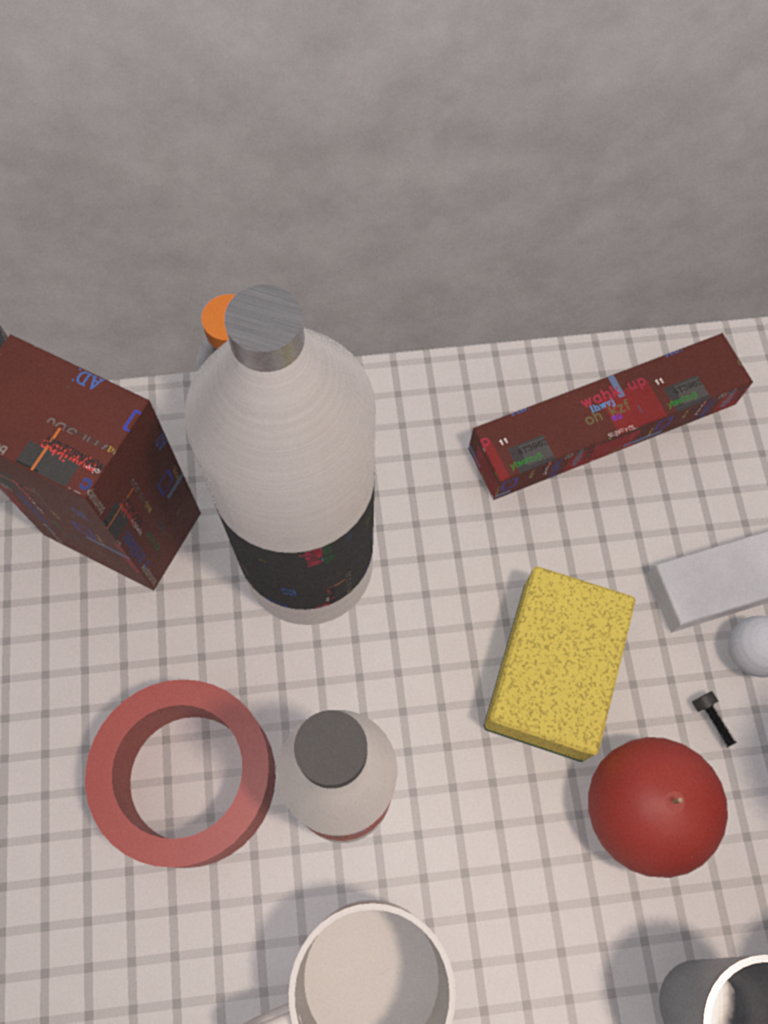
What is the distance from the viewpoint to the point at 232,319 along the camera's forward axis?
1.225ft

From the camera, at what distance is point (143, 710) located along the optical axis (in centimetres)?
58.0

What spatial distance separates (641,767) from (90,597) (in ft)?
1.211

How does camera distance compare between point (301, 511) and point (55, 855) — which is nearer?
point (301, 511)

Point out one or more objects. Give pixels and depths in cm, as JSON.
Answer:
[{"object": "bolt", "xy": [712, 713], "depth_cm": 62.3}]

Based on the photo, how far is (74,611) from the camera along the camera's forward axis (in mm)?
650

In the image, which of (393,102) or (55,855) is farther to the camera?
(393,102)

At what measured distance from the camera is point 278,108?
0.736 m

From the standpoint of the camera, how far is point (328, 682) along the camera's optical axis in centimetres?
63.6

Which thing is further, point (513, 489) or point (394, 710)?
point (513, 489)

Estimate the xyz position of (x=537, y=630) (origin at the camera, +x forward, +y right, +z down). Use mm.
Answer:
(609, 96, 74)

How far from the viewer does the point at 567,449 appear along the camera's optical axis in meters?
0.658

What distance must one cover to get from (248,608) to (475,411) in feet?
0.711

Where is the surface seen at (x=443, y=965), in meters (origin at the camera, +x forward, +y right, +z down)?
(0.513, 0.031, 0.239)

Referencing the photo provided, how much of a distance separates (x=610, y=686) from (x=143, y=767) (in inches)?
11.70

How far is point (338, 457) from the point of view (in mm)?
430

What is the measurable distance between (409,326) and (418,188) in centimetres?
22.6

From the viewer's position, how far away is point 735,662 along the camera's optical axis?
0.627 meters
